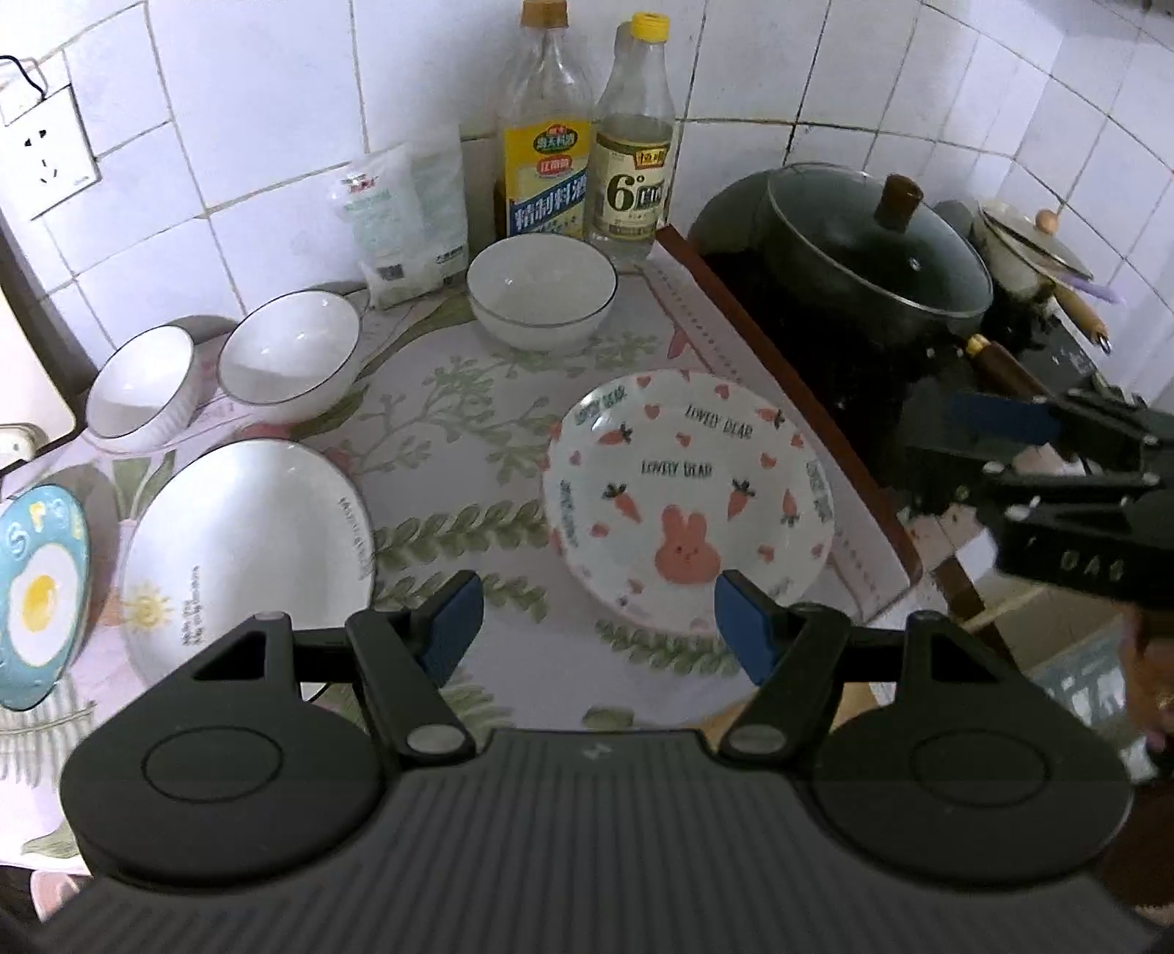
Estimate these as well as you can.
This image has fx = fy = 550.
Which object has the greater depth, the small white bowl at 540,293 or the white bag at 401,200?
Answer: the small white bowl
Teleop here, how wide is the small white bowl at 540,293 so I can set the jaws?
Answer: about 0.113 meters
